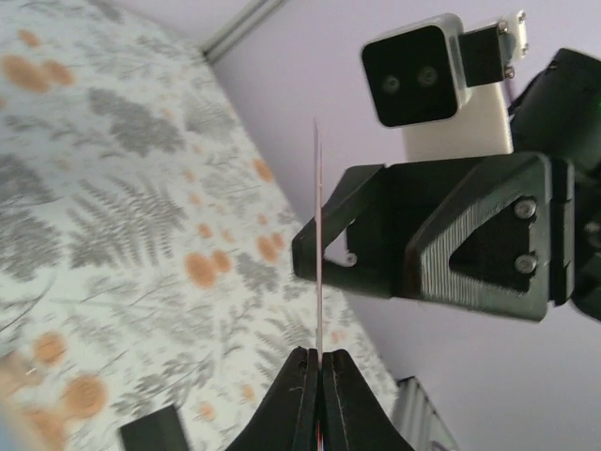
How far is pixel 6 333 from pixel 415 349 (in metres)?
0.651

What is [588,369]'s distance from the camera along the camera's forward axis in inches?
25.43

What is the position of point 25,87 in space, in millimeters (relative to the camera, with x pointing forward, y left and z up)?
(361, 241, 121)

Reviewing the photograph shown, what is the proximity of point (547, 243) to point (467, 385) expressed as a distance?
2.185ft

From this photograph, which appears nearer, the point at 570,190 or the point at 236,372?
the point at 570,190

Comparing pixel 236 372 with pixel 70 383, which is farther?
pixel 236 372

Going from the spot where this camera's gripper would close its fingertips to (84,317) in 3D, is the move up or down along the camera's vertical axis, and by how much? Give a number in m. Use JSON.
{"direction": "down", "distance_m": 0.033}

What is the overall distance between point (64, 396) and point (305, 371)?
9.75 inches

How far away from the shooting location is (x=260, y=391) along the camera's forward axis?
1.342 ft

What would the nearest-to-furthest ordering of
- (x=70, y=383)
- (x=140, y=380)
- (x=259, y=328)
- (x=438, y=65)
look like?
(x=438, y=65), (x=70, y=383), (x=140, y=380), (x=259, y=328)

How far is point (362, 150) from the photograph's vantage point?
2.351 ft

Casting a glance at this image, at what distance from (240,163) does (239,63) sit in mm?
257

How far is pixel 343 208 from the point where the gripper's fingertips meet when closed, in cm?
8.0

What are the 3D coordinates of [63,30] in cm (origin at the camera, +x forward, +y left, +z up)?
(44.3, 25.6, 21.1)

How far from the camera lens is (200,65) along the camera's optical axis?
695mm

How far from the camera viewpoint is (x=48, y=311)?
0.918 feet

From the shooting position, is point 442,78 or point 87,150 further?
point 87,150

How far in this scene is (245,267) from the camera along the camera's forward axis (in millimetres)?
498

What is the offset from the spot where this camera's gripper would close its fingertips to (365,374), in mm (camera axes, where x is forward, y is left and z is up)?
(516, -94, -191)

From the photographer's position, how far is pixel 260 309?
1.573 feet

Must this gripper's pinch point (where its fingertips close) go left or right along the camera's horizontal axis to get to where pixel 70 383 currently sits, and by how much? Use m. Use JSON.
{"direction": "left", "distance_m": 0.154}

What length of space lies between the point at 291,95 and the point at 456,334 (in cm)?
52.5

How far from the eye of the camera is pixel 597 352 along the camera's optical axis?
63.7 cm

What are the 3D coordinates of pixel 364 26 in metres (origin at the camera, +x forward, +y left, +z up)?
(0.681, -0.109, 0.336)

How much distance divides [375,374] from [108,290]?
449mm

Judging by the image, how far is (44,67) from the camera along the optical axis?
394 millimetres

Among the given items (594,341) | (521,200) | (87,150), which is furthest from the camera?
(594,341)
